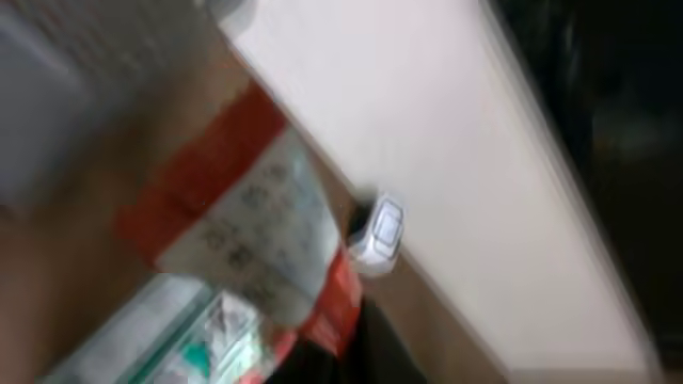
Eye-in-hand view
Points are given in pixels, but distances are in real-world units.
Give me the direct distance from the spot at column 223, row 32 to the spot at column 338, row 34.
0.207 meters
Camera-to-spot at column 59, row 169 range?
0.369 meters
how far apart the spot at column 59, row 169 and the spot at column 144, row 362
0.225 meters
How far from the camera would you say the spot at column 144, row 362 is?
0.359 meters
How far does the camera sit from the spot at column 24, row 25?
0.372 meters
